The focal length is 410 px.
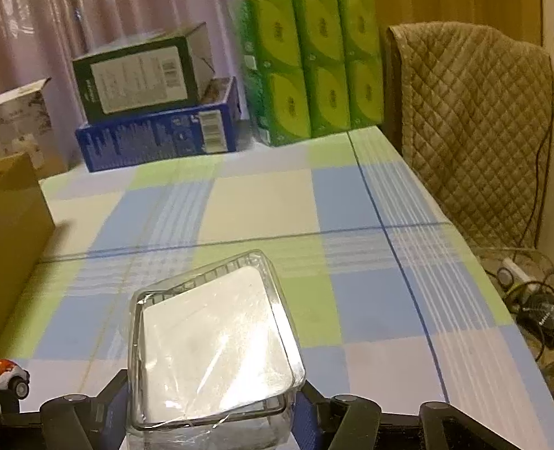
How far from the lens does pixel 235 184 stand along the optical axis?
609 millimetres

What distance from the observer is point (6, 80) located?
59.28 inches

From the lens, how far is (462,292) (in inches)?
14.82

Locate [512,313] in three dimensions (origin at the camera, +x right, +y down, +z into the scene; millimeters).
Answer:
(500, 164, 753)

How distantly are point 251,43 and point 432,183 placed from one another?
484 millimetres

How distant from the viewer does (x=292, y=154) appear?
683 mm

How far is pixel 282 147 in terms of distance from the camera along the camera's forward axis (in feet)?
2.354

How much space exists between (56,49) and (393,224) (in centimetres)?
164.4

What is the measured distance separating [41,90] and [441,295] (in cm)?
71.7

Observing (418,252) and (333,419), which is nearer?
(333,419)

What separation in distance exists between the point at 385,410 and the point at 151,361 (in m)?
0.211

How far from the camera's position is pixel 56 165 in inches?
28.50

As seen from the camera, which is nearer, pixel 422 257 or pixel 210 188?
pixel 422 257

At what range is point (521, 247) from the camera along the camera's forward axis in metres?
0.920

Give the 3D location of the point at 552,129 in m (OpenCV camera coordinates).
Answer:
(0.662, -0.245, 0.812)

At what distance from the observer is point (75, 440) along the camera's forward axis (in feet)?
0.217

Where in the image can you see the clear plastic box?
(210, 360)

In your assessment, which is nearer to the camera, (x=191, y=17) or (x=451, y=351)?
(x=451, y=351)
